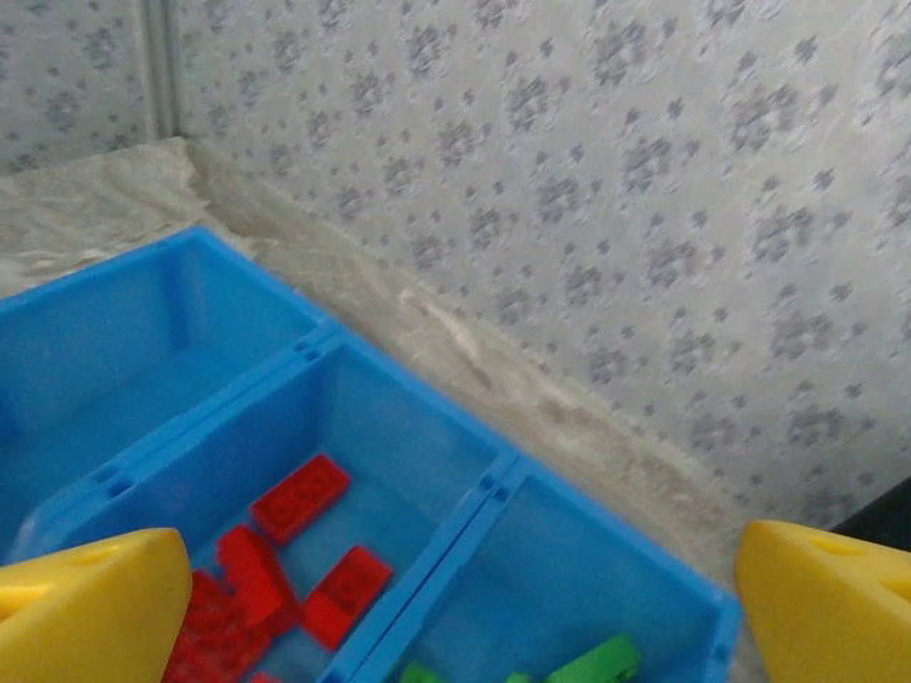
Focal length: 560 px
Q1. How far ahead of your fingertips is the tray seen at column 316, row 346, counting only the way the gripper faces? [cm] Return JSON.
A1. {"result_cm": 27.0}

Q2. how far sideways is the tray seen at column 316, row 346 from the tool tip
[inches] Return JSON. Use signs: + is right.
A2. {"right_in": -3.7}

